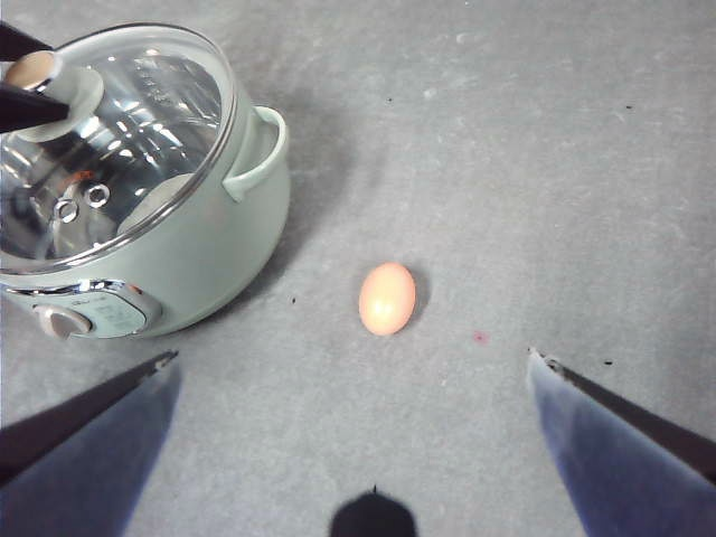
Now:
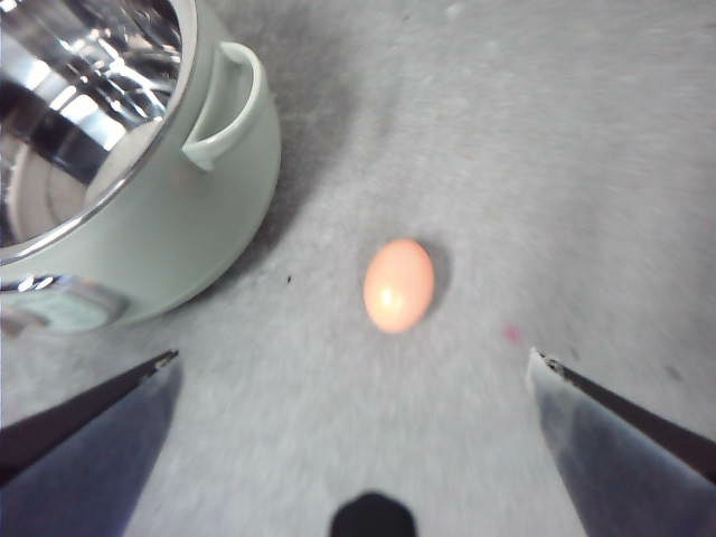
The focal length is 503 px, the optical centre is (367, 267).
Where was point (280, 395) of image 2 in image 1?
[285, 395]
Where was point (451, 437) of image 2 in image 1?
[432, 423]
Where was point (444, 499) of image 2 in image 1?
[427, 473]
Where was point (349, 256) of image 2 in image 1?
[345, 280]
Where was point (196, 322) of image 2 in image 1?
[212, 337]
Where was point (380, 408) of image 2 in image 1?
[372, 402]
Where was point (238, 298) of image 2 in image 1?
[250, 316]
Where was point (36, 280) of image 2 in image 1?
[92, 283]
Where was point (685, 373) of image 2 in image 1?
[616, 363]
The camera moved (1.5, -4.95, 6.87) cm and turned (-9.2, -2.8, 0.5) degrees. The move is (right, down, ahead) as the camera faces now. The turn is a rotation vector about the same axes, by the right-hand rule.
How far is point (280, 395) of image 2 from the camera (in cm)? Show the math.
Same point in image 1: (285, 395)
Lens distortion: small
Without the rotation = (285, 395) rotated by (9.2, 2.8, -0.5) degrees = (313, 312)
Parallax in y = 312 - 395 = -83 px
Pixels from centre = 312 - 267 = 45 px
Depth = (focal length * move down - pixels from centre * move ahead) / parallax = (503 * (-4.95) - 45 * 6.87) / (-83) = (-2489.85 - 309.15) / (-83) = -2799 / (-83) = 33.7 cm
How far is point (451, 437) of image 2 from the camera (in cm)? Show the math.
Same point in image 1: (432, 423)
Lens distortion: small
Without the rotation = (432, 423) rotated by (9.2, 2.8, -0.5) degrees = (455, 338)
Parallax in y = 338 - 437 = -99 px
Pixels from centre = 338 - 267 = 71 px
Depth = (focal length * move down - pixels from centre * move ahead) / parallax = (503 * (-4.95) - 71 * 6.87) / (-99) = (-2489.85 - 487.77) / (-99) = -2977.62 / (-99) = 30.1 cm
